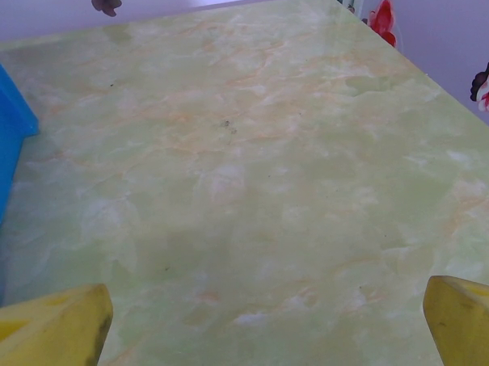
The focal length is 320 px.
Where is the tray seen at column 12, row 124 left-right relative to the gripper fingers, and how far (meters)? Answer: left 0.182 m
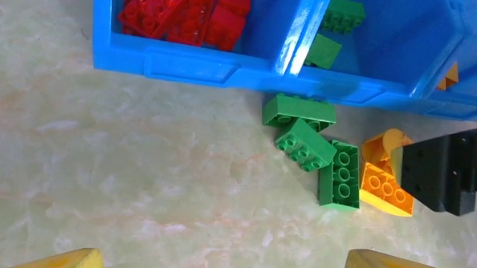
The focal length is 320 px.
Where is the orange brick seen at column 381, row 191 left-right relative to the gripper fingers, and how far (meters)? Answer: right 0.155 m
